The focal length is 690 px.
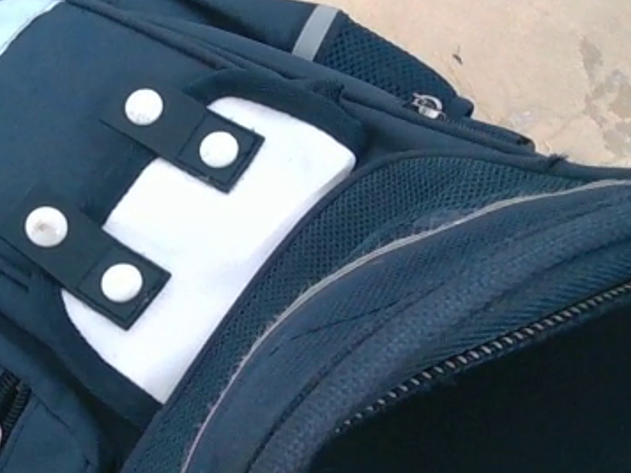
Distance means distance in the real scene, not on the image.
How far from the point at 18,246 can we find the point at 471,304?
18.5 centimetres

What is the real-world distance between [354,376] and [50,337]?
16.6cm

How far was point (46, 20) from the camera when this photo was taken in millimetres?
290

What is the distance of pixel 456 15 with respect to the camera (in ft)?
1.531

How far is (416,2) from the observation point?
46.8 cm

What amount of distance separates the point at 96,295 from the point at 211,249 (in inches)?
1.62

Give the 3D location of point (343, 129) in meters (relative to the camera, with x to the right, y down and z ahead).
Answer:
(0.009, -0.038, 0.250)

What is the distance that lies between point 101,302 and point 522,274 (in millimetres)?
164

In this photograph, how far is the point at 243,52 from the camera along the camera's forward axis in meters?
0.279

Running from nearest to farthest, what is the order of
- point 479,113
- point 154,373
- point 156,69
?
1. point 154,373
2. point 156,69
3. point 479,113

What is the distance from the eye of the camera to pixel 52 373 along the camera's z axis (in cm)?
21.3

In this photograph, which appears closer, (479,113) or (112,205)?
(112,205)

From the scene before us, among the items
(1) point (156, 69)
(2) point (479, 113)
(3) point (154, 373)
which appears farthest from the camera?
(2) point (479, 113)

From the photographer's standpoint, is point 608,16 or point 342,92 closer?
point 342,92

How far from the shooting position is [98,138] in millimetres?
254

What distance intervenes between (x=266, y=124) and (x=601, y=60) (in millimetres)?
298

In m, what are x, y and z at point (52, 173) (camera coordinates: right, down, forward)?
(-0.098, -0.023, 0.247)

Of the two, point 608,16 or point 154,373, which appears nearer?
point 154,373

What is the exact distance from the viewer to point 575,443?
0.698 ft

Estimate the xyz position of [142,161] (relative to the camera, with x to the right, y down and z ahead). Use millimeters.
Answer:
(-64, -28, 249)

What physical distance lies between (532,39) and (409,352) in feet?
1.415

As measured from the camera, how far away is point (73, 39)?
0.927ft

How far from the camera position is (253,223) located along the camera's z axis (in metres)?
0.235
